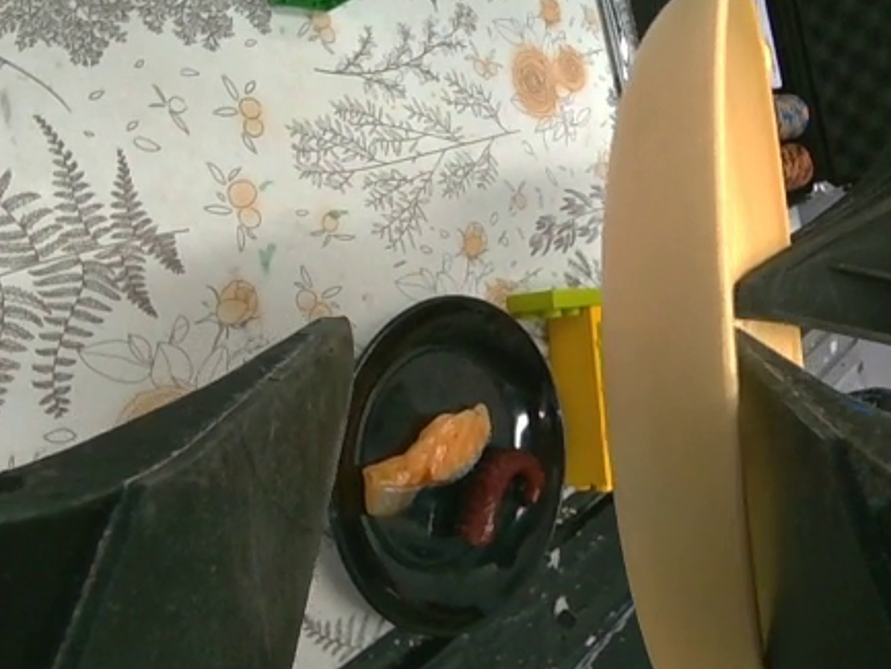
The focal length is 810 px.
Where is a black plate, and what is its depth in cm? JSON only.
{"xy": [453, 353], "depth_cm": 39.0}
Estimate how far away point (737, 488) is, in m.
0.12
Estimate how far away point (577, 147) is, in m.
0.51
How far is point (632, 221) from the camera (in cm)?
13.2
